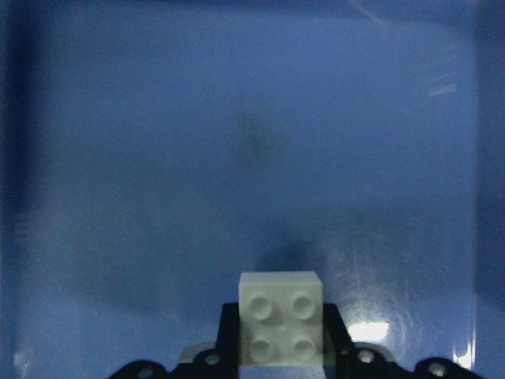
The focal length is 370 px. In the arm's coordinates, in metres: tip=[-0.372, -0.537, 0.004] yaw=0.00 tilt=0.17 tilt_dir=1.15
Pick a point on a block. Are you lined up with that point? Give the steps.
Block: pixel (279, 303)
Spot straight below the gripper: (282, 322)
Gap right in the picture ≈ -0.004 m
Gap up in the picture ≈ 0.014 m
Picture right, in the arm's axes = (cos(yaw), sin(yaw)) = (cos(0.00), sin(0.00)) = (1.000, 0.000)
Picture up, in the arm's axes = (-sin(yaw), cos(yaw)) = (0.000, 1.000)
Move = gap right × picture right + gap up × picture up = -0.004 × (1.000, 0.000) + 0.014 × (0.000, 1.000) = (-0.004, 0.014) m
New position = tip + move = (-0.372, -0.537) + (-0.004, 0.014) = (-0.376, -0.523) m
Length of the move = √((-0.004)² + 0.014²) = 0.015 m
Lined up (within 0.02 m)? 0.015 < 0.02, so yes
